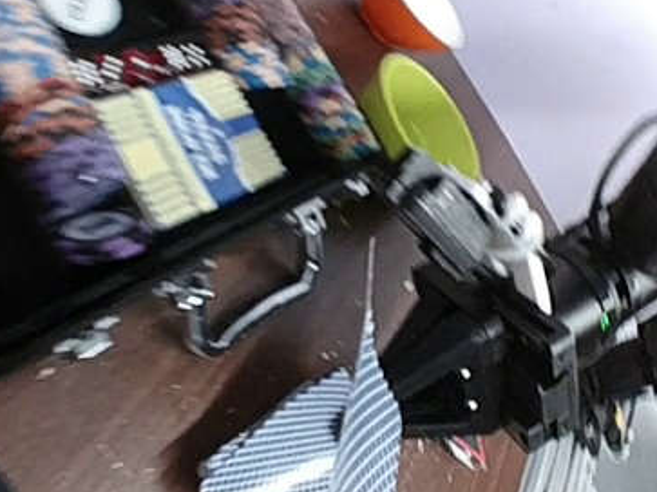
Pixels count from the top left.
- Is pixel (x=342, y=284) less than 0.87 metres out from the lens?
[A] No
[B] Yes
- [B]
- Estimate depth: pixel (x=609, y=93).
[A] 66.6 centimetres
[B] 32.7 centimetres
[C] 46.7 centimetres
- [A]
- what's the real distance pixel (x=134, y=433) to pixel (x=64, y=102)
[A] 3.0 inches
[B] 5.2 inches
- [B]
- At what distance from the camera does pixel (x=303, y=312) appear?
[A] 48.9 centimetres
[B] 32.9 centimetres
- [B]
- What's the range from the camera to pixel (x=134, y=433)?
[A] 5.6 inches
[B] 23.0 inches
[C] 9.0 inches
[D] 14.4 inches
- [C]
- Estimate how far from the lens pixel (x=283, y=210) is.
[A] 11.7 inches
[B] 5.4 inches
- [A]
